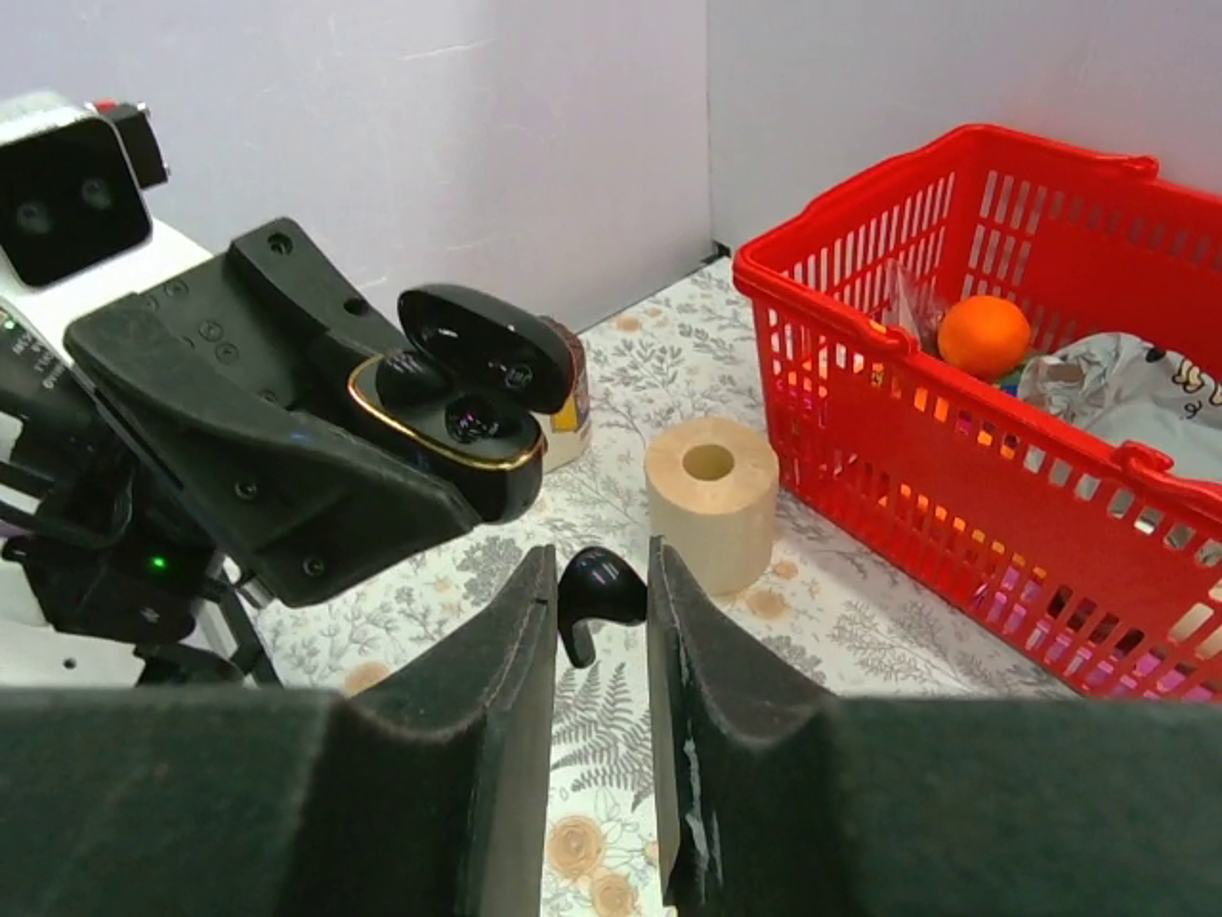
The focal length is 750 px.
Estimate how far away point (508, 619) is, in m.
0.102
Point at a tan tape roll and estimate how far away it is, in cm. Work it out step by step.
Location: (711, 507)
Edges: (650, 507), (776, 507)
Size in the image = 776 − 650 = 126 px
Actual size ≈ 9.7 cm
Distance from the camera = focal length × actual size / size in the image = 750 × 9.7 / 126 = 57.7 cm
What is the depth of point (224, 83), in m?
0.595
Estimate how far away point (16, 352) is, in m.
0.255
